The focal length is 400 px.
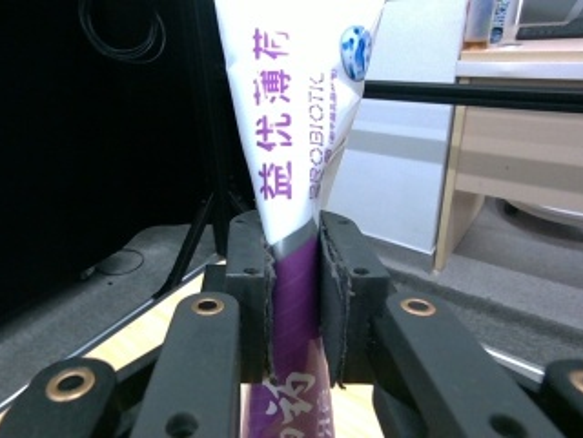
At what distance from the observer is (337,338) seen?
0.267ft

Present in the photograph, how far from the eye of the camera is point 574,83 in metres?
1.000

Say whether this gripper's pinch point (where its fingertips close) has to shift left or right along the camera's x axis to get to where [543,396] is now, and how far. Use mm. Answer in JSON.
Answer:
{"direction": "right", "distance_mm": 39}

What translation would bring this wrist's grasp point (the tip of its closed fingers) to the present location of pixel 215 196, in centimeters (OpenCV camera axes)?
(-27.6, -8.9, 131.6)

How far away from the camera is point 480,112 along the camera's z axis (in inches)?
45.31

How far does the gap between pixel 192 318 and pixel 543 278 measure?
5.161 feet

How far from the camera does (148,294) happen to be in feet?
4.763

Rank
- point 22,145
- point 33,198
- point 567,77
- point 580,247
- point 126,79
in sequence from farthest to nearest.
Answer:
point 580,247 → point 126,79 → point 33,198 → point 22,145 → point 567,77

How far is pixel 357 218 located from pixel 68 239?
1.066 m

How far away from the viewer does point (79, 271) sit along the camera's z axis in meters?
1.425

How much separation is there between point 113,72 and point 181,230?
777 millimetres

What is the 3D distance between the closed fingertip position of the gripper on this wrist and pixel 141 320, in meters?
0.394

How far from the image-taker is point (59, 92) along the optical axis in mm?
1171

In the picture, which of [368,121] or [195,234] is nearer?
[368,121]

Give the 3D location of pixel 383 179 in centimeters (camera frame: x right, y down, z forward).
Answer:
(31.1, -13.4, 139.3)

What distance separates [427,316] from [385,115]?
1.295m

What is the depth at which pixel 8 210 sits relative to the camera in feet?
3.786

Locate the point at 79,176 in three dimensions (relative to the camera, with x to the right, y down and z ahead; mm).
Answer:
(-738, -149, 1311)

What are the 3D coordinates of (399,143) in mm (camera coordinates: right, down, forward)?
(342, -242, 1303)

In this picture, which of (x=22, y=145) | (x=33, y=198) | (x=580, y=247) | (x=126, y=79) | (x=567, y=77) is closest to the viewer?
(x=567, y=77)

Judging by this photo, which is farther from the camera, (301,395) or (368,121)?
(368,121)

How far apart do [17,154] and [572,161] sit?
1.559 m

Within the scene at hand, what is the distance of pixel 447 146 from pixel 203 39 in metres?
0.793

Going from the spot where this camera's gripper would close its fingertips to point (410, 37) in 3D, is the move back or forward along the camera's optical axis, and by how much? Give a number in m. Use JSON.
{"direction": "forward", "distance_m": 1.033}

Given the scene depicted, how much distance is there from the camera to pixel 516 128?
1.124 metres

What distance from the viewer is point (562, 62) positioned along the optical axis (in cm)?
99.5
